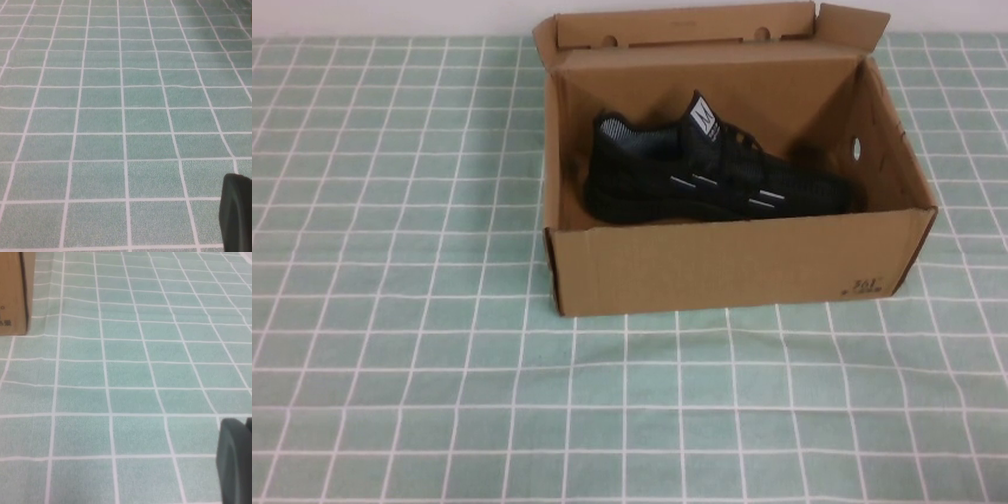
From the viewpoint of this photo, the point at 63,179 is 10 inches away.
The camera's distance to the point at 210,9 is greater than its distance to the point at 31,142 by 10 inches.
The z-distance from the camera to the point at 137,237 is 9 inches.
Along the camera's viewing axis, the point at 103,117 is 13 inches out.
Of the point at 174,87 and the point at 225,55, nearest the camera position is the point at 174,87.
